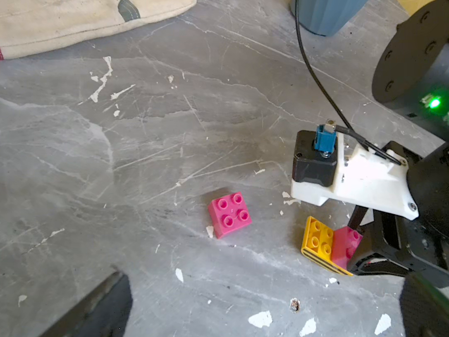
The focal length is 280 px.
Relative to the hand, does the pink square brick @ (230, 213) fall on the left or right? Left.
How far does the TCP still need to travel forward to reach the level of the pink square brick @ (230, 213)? 136 mm.
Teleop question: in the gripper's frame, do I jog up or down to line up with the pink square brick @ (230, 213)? Down.
